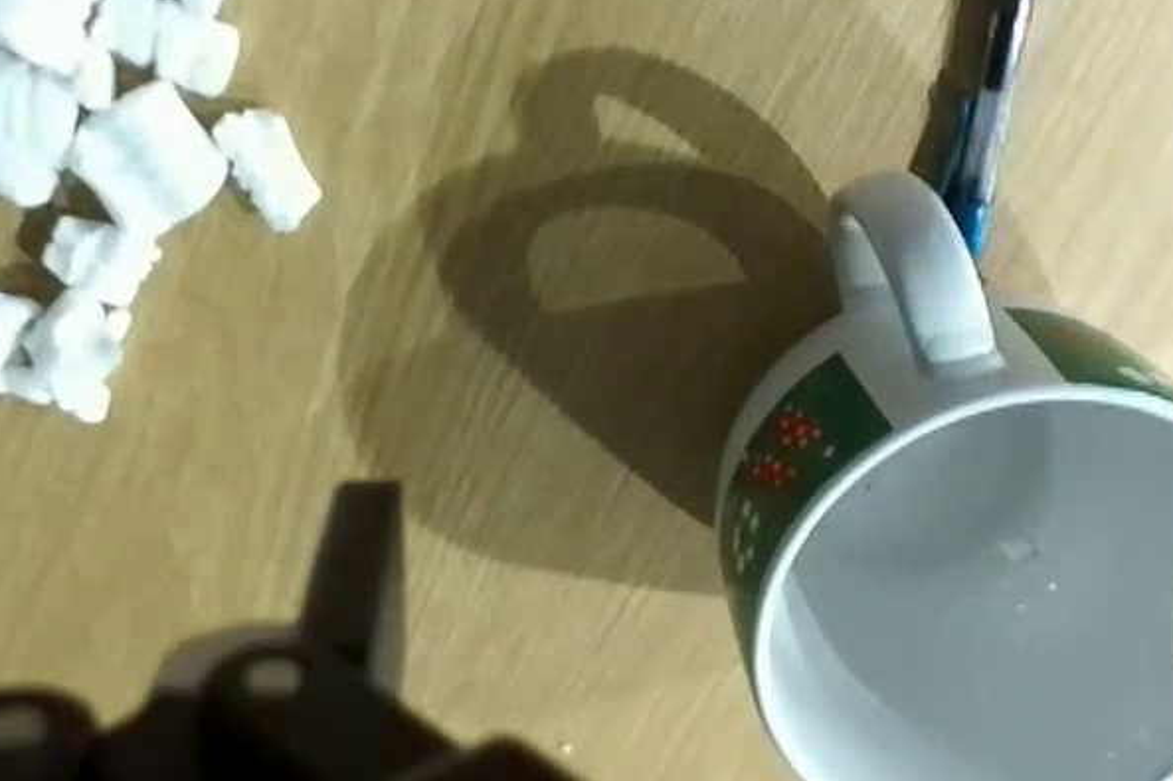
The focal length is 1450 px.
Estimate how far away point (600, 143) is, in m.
0.35
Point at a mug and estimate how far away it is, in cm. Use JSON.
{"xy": [976, 461], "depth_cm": 39.0}
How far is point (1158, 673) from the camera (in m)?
0.36
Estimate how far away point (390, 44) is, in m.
0.34
